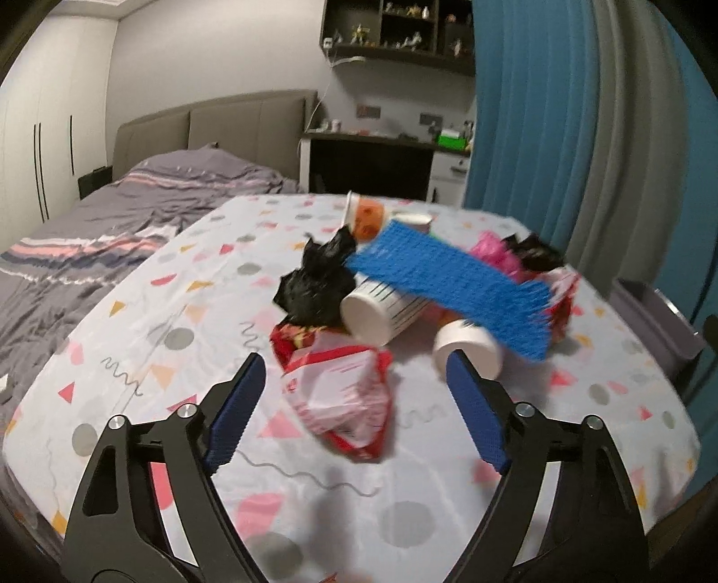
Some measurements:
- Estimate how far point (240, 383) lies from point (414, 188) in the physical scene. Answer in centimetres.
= 156.6
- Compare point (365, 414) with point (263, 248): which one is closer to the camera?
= point (365, 414)
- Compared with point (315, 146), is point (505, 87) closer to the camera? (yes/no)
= yes
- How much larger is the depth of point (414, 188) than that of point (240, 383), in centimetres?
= 139.8
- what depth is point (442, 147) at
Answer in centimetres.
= 127.8
